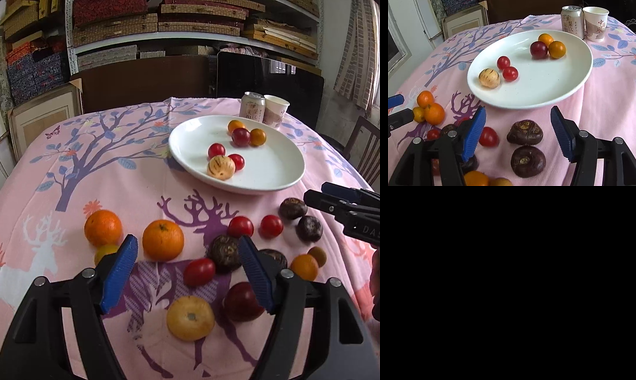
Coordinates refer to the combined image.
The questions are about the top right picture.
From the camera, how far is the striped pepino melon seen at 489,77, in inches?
8.7 inches

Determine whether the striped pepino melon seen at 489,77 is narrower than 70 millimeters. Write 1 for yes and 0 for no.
1

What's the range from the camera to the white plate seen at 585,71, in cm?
18.8 centimeters

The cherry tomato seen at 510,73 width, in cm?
2.8 centimeters

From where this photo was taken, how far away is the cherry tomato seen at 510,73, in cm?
23.4 centimeters

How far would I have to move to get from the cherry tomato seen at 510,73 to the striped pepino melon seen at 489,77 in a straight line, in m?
0.039 meters

